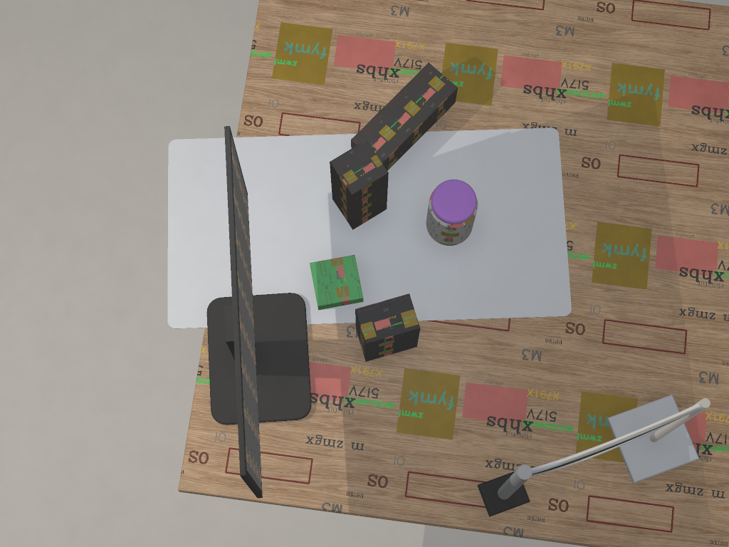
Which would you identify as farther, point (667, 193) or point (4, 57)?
point (4, 57)

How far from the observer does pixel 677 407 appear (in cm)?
230.7

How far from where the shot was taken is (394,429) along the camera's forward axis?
2.311m

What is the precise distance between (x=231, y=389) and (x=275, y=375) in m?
0.077

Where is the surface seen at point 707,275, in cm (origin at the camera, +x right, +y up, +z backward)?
(59.6, -0.4, -237.9)

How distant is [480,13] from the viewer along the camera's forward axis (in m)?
2.505

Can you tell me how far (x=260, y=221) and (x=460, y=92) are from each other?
43.1 cm

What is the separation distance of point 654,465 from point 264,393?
663 millimetres

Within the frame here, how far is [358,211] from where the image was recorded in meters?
2.317

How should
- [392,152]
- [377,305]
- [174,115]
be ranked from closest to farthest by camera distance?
[377,305], [392,152], [174,115]

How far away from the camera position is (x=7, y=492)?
2.940 meters

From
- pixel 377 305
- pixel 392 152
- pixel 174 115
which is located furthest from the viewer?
pixel 174 115

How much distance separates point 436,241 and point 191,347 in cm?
84.0

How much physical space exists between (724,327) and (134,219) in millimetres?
1373

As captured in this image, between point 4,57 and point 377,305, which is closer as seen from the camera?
point 377,305

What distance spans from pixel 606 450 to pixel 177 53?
154.8 centimetres

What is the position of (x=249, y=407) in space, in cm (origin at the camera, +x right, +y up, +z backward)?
(-16.6, -19.3, -198.1)

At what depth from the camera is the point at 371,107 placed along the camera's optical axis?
2.459 meters

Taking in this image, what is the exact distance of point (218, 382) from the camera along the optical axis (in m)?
2.320

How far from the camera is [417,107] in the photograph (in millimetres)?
2381

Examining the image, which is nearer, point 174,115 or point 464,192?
point 464,192

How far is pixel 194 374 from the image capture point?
3.005 meters

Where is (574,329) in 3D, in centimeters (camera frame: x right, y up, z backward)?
(36.0, -9.6, -235.5)
